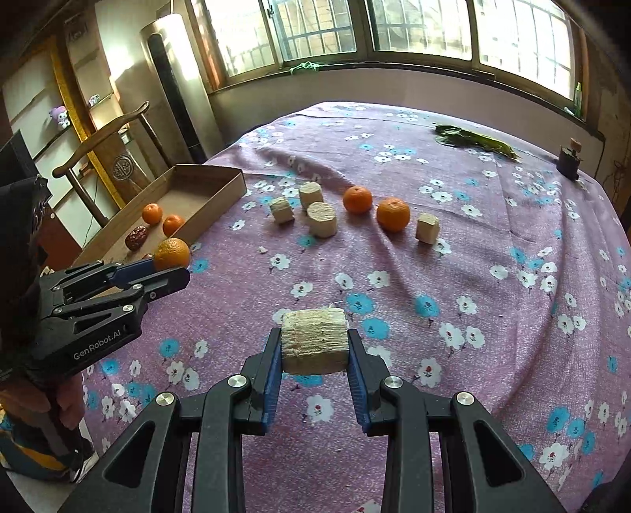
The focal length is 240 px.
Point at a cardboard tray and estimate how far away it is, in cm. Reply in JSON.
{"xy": [198, 193], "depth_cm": 37.4}
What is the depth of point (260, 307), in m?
0.213
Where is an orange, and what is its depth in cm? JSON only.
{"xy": [393, 210], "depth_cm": 22.5}
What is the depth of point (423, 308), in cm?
17.5
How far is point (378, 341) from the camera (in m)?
0.175
